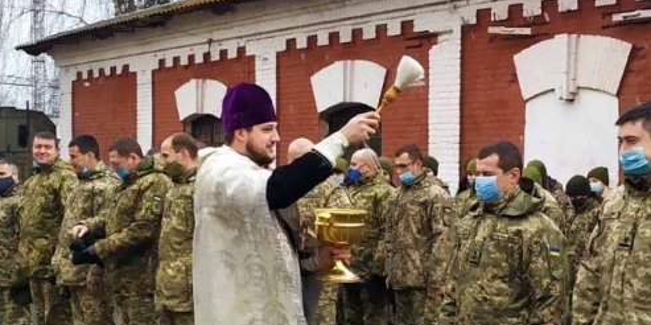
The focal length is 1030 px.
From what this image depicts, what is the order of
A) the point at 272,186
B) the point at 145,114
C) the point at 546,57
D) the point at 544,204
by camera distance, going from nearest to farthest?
1. the point at 272,186
2. the point at 544,204
3. the point at 546,57
4. the point at 145,114

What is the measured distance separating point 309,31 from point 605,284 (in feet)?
37.2

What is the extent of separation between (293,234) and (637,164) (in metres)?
1.44

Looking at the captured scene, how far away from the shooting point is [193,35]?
17.7m

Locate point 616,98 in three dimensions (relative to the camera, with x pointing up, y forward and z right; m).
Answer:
(0.68, 10.84, 3.09)

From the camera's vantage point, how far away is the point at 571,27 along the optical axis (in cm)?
1133

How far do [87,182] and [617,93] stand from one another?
5.75 meters

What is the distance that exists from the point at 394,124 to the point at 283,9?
3.12 metres

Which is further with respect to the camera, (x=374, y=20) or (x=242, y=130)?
(x=374, y=20)

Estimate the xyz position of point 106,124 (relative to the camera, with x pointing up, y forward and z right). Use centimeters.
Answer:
(72, 2011, -419)

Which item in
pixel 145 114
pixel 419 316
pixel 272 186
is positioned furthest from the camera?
pixel 145 114

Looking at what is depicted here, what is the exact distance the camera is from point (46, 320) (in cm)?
824

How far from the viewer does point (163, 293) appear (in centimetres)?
642

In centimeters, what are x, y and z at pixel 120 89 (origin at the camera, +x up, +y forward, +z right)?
(138, 1981, -385)

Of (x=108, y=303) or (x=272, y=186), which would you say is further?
(x=108, y=303)

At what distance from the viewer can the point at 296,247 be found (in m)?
4.35

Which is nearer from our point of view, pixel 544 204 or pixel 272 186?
pixel 272 186

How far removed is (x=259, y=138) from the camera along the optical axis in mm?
4261

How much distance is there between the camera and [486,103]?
486 inches

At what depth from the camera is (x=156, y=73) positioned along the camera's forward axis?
1875 cm

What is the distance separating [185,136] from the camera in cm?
686

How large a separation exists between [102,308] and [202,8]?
9740 mm

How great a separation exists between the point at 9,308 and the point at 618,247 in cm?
635
